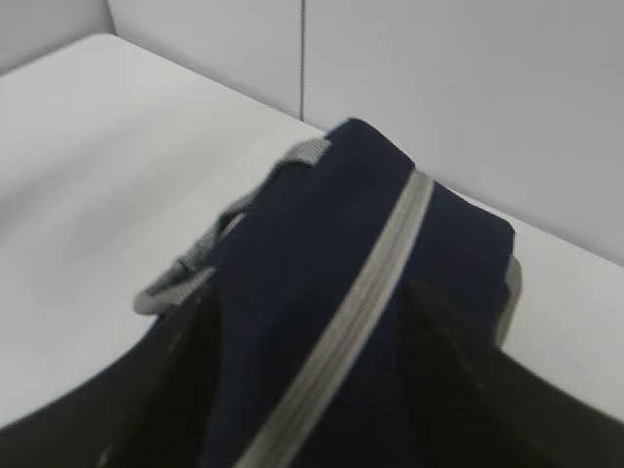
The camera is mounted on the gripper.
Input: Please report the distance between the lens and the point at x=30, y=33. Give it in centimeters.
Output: 68.8 cm.
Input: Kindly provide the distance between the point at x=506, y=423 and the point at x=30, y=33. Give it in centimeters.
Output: 81.1 cm.
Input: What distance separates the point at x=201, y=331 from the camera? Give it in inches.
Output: 3.9 in.
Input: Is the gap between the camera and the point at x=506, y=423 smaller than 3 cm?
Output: No.
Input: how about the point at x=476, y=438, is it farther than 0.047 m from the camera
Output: Yes.
